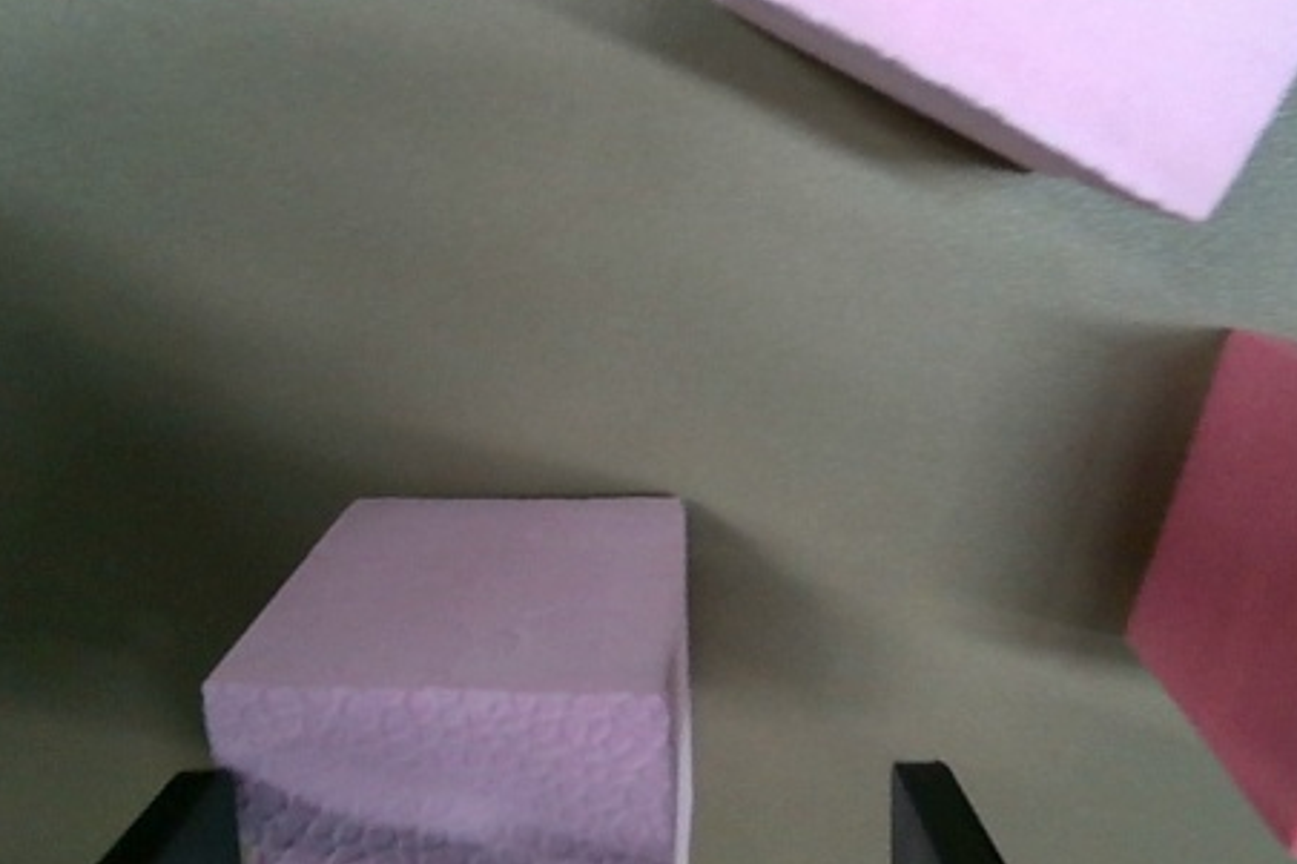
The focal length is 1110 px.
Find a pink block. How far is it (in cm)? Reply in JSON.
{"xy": [477, 770], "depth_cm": 13.4}
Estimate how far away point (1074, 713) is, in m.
0.20
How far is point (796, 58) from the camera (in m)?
0.17
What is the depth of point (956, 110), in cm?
13.3
